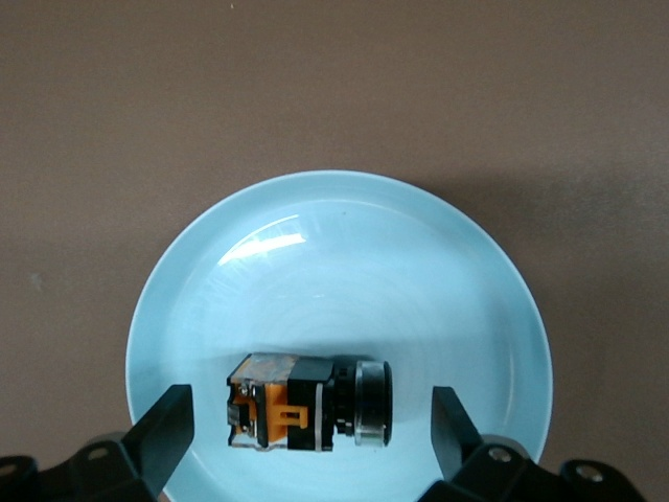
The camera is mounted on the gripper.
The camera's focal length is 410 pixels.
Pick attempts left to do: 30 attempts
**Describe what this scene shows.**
A shiny, light blue dish rests on a plain brown surface, with a small black and orange electrical part lying on it. Two black gripper fingers reach in from the bottom corners, one on each side of the part.

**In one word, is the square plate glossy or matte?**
Round

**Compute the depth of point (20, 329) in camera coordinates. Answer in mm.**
206

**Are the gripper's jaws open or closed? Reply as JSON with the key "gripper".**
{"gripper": "open"}

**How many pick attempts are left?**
There are 30 attempts left.

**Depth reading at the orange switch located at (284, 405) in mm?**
159

